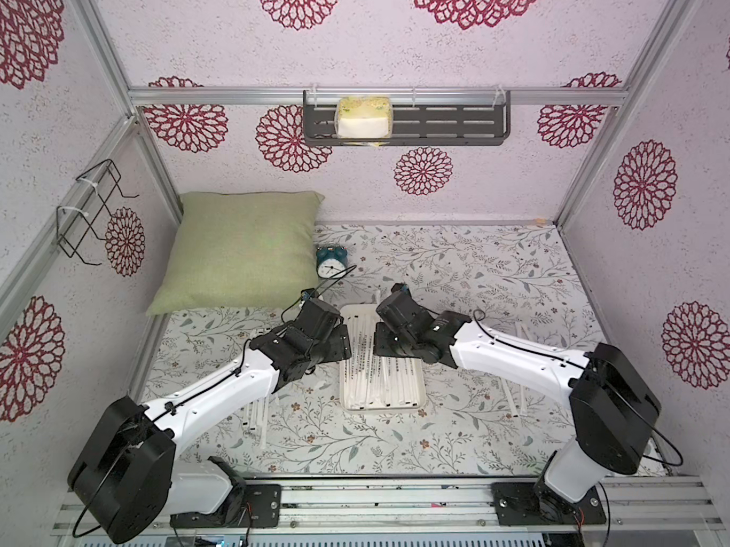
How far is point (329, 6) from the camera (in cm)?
82.2
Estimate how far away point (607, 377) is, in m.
0.51
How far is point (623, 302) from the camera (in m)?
1.01
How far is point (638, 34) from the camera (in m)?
0.87
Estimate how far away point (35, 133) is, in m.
0.70
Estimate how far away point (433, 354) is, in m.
0.61
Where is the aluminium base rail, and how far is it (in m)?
(638, 504), 0.774 m
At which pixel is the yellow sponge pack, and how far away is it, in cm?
(357, 119), 92.1 cm
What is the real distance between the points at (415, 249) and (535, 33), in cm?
59.8
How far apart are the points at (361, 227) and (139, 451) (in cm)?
90.9
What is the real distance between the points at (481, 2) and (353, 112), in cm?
34.0
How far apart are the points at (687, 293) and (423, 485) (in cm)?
66.8
